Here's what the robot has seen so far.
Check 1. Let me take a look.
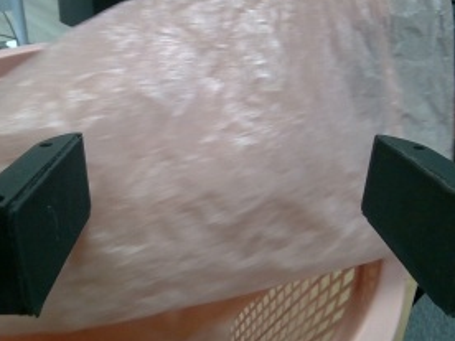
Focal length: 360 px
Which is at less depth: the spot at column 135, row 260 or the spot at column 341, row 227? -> When the spot at column 135, row 260 and the spot at column 341, row 227 are compared by distance to the camera, the closer is the spot at column 135, row 260.
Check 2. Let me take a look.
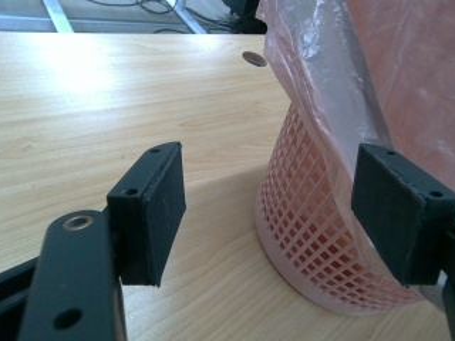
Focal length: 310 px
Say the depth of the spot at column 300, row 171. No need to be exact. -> The spot at column 300, row 171 is at a depth of 218 millimetres.
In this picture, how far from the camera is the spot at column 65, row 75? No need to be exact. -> The photo places the spot at column 65, row 75 at a depth of 382 millimetres.
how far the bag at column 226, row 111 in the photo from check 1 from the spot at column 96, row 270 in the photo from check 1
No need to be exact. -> The bag at column 226, row 111 in the photo from check 1 and the spot at column 96, row 270 in the photo from check 1 are 79 millimetres apart.
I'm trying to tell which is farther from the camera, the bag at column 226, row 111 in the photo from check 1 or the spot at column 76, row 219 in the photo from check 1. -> Comparing the bag at column 226, row 111 in the photo from check 1 with the spot at column 76, row 219 in the photo from check 1, the object at greater depth is the bag at column 226, row 111 in the photo from check 1.
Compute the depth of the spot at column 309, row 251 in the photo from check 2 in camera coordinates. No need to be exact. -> The distance between the lens and the spot at column 309, row 251 in the photo from check 2 is 243 millimetres.
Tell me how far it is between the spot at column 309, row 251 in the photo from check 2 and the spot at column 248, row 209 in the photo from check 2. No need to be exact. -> The actual distance between the spot at column 309, row 251 in the photo from check 2 and the spot at column 248, row 209 in the photo from check 2 is close to 98 millimetres.
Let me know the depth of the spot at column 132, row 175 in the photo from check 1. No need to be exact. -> The spot at column 132, row 175 in the photo from check 1 lies at roughly 134 millimetres from the camera.
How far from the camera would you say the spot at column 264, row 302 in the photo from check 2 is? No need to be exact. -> The depth of the spot at column 264, row 302 in the photo from check 2 is 264 millimetres.
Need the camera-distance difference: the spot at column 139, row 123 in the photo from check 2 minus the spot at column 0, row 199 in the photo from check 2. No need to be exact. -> The extra depth of the spot at column 139, row 123 in the photo from check 2 over the spot at column 0, row 199 in the photo from check 2 is 106 millimetres.
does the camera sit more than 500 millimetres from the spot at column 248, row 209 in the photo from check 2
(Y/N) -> N
